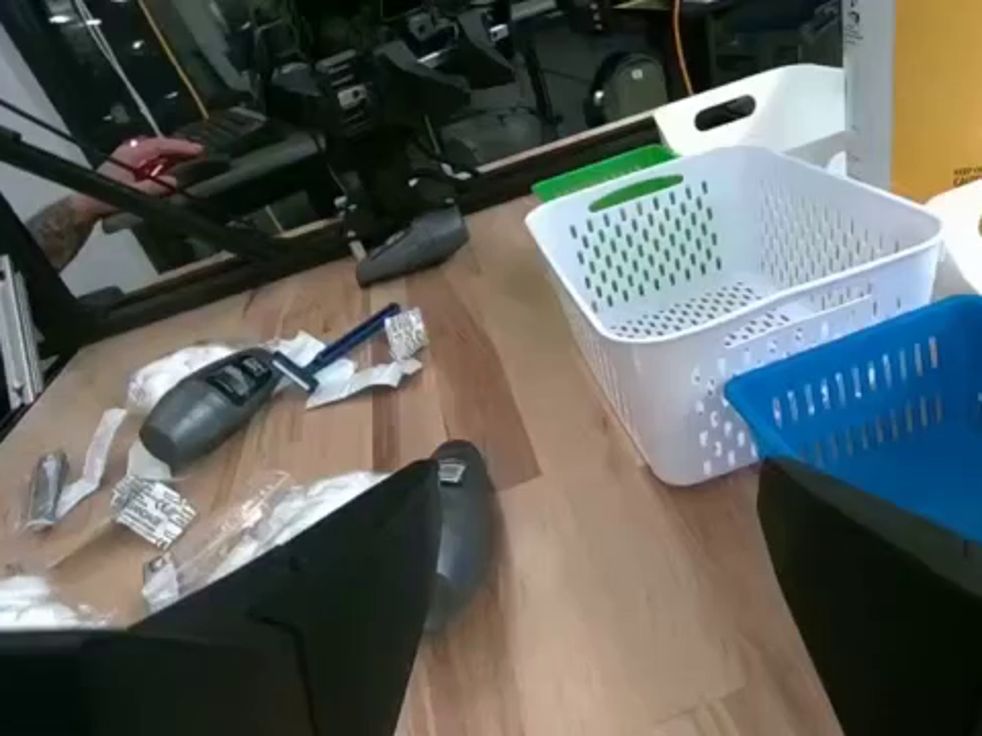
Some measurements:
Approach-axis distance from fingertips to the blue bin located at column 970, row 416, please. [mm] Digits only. 154
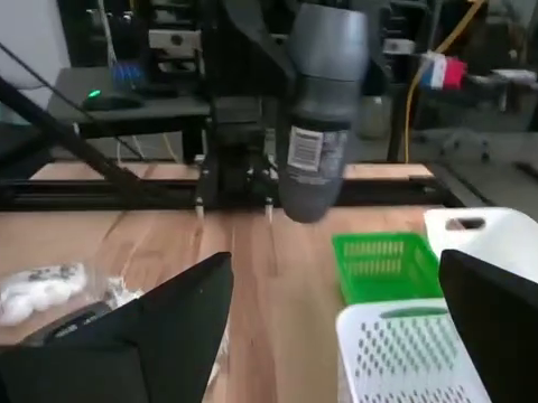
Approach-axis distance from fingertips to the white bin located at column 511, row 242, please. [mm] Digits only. 327
